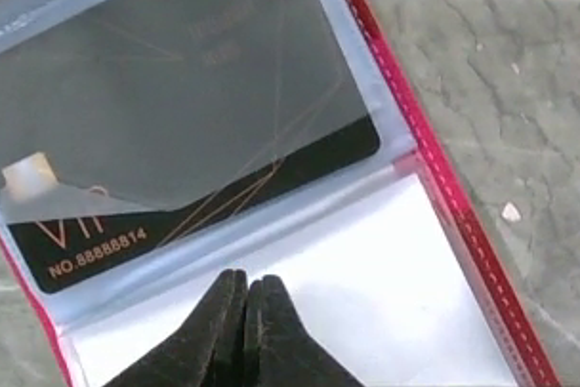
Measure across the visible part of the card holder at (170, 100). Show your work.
Real span ≈ 9.9 cm
Opposite edges: (22, 281), (407, 85)
Span in the image = √((407 - 22)² + (281 - 85)²) = 432 px
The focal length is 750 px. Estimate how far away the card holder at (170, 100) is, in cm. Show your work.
Depth = focal length · real span / span in the image = 750 · 9.9 / 432 = 17.2 cm
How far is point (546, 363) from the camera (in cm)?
17.3
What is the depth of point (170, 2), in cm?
16.1
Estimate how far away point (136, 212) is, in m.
0.167
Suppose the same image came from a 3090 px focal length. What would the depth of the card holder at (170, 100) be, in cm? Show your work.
Depth = focal length · real span / span in the image = 3090 · 9.9 / 432 = 70.8 cm
